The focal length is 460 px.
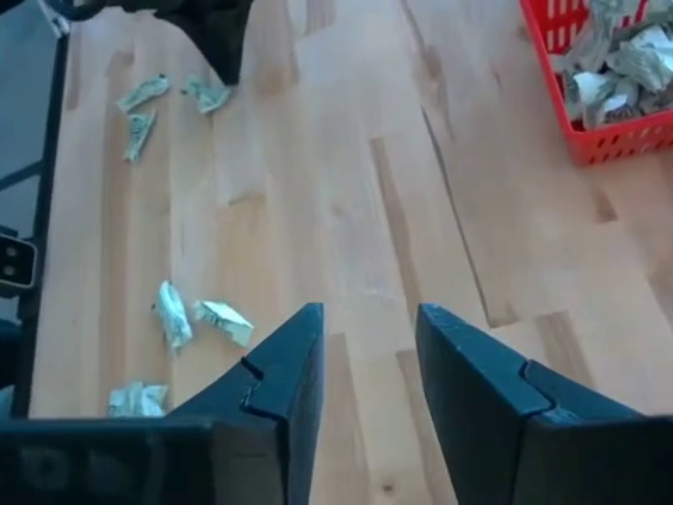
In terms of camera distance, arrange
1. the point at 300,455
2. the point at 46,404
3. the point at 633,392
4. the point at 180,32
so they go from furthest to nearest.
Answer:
the point at 180,32 → the point at 46,404 → the point at 633,392 → the point at 300,455

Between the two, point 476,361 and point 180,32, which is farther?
point 180,32

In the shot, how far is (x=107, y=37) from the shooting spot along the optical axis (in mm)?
509

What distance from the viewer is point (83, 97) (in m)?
0.48

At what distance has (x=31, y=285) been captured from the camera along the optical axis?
1.301 feet

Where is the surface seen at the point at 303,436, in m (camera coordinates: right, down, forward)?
(-0.005, 0.030, 0.074)

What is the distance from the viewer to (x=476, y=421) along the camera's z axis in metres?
0.07

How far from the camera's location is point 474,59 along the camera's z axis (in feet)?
1.09

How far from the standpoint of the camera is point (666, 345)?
233mm

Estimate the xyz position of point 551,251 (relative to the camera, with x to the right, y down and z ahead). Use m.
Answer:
(0.127, 0.000, 0.268)

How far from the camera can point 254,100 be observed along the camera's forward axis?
394 millimetres

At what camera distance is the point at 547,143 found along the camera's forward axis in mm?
291

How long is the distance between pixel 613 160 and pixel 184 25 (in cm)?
32.7

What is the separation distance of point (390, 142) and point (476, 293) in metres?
0.13

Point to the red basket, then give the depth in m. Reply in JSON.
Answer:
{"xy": [648, 72], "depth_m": 0.228}

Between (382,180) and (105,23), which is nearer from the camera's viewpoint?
(382,180)

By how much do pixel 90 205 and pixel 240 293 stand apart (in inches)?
7.71

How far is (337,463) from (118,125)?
375 mm
